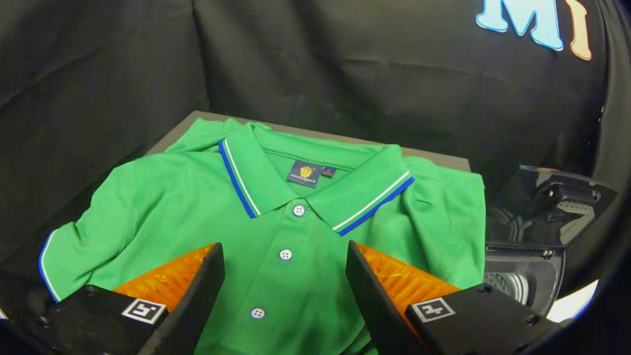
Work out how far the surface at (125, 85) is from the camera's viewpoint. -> 43.2 centimeters.
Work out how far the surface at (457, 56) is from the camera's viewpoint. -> 57.8 centimeters.
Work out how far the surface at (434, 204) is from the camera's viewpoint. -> 21.1 centimeters.
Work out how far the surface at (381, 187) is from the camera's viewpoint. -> 21.8 centimeters.
